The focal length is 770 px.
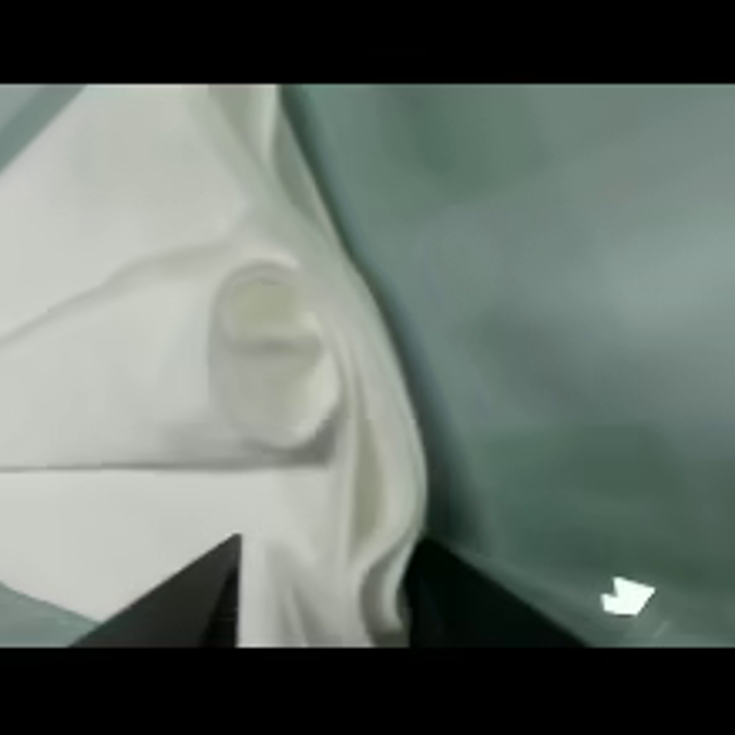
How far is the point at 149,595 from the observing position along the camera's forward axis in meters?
0.148

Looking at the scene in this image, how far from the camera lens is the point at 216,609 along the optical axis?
0.505ft

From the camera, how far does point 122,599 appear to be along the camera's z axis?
0.740ft

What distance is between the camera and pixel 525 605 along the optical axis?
14.9 cm

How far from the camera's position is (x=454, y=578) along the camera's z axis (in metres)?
0.162
